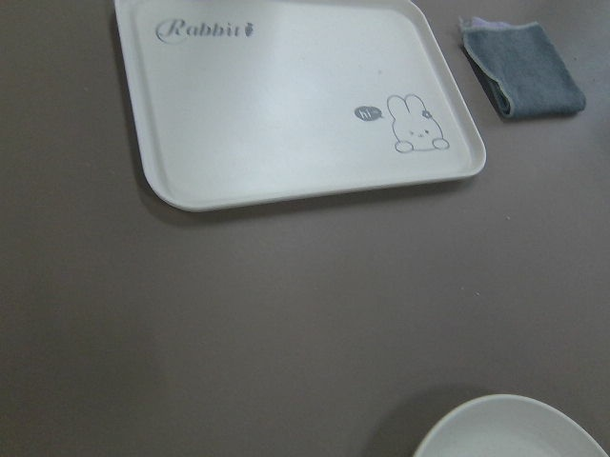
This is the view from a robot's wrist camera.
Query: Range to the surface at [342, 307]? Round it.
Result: 0.33m
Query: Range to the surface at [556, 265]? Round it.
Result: 0.41m
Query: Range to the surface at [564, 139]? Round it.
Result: 0.48m
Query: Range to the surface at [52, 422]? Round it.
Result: 0.25m
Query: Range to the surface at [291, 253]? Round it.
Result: 0.33m
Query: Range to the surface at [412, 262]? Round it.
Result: 0.36m
